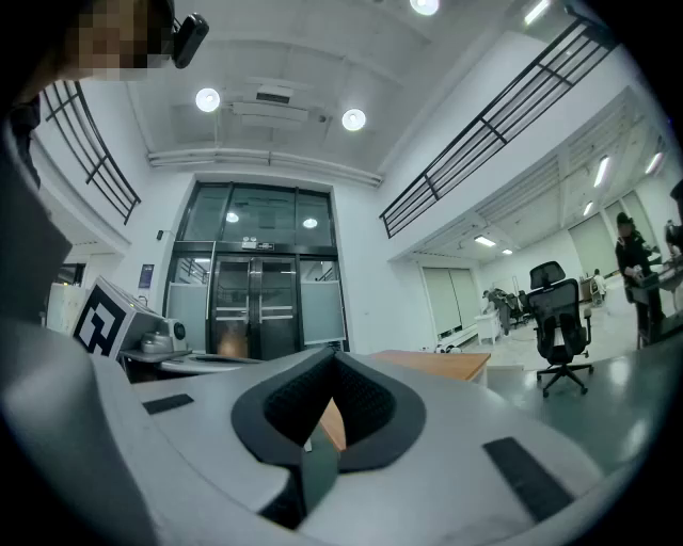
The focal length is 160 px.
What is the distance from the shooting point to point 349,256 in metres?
3.273

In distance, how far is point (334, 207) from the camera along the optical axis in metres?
3.672

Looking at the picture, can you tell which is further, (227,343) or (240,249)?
(240,249)

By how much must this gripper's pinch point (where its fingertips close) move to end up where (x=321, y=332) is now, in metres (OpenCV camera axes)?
(-0.274, 1.117, 2.803)

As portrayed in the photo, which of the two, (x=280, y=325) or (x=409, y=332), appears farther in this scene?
(x=409, y=332)

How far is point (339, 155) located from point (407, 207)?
2.261m

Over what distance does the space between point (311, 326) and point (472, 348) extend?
387.1 cm

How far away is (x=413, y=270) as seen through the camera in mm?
3835

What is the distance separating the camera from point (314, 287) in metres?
3.134

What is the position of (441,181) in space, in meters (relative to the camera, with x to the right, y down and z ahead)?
(1.879, -1.587, 2.401)

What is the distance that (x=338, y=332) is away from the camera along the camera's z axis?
9.927 feet

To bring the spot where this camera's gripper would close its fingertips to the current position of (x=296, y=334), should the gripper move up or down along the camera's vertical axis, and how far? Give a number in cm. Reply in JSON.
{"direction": "down", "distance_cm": 108.4}

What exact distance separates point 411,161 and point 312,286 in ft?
11.326

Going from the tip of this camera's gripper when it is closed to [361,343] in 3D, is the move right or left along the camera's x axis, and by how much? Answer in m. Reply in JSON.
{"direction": "right", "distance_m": 0.452}

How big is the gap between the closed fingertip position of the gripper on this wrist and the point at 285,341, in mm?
2888

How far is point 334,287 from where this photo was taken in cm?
328.9

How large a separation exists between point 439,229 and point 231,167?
14.494 feet

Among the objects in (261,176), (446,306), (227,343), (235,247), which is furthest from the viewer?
(446,306)

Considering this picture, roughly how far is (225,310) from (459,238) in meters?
4.895

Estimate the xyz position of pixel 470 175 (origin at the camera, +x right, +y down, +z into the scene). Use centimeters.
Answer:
(197.1, -140.0, 178.4)

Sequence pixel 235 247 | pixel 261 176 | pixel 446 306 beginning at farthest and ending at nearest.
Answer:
pixel 446 306 → pixel 261 176 → pixel 235 247

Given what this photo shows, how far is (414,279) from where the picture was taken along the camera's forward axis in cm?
374.6

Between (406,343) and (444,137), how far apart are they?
13.689ft

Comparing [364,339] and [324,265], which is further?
[324,265]

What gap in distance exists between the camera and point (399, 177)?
11.048 feet

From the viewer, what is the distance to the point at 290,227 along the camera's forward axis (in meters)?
3.374

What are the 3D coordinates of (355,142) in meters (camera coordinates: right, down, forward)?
(0.468, -3.119, 3.335)
